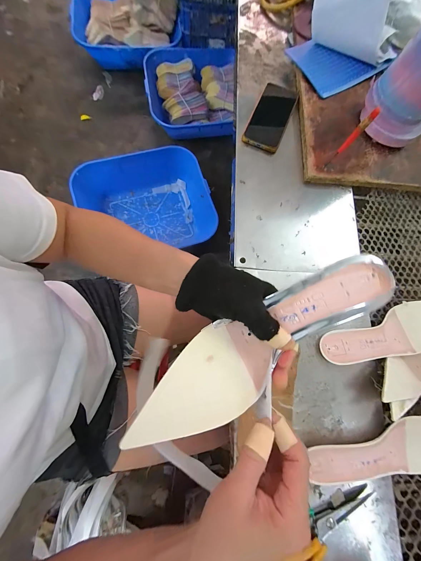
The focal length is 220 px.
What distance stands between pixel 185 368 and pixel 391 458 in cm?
35.4

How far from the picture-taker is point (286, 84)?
472 mm

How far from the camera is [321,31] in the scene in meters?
0.457

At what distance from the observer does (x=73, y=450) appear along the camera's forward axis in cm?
35.2

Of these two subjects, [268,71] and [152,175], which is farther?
[152,175]

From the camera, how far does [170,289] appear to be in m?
0.241

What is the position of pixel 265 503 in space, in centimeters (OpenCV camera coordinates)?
(4.1, 16.6, 16.1)

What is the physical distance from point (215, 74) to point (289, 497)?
5.625 feet

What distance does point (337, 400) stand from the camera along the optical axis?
0.333 metres

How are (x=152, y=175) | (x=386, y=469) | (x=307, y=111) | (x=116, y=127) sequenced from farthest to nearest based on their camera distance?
(x=116, y=127), (x=152, y=175), (x=307, y=111), (x=386, y=469)

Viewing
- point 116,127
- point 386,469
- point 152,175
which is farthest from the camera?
point 116,127

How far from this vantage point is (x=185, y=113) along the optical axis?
117.2cm

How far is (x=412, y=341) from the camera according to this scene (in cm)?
36.1

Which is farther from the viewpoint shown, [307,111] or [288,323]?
[307,111]

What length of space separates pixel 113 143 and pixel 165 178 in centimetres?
44.5

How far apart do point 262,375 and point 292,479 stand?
7.4 centimetres

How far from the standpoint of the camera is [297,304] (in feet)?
0.671

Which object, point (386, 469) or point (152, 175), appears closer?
point (386, 469)

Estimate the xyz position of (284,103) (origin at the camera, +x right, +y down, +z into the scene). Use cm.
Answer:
(15.8, -37.7, 45.8)

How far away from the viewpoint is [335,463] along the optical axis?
30.2 centimetres

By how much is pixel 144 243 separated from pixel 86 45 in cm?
169.3

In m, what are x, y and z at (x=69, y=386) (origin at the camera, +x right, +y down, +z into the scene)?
(-0.175, 0.131, 0.267)

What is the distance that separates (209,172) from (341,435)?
48.23 inches
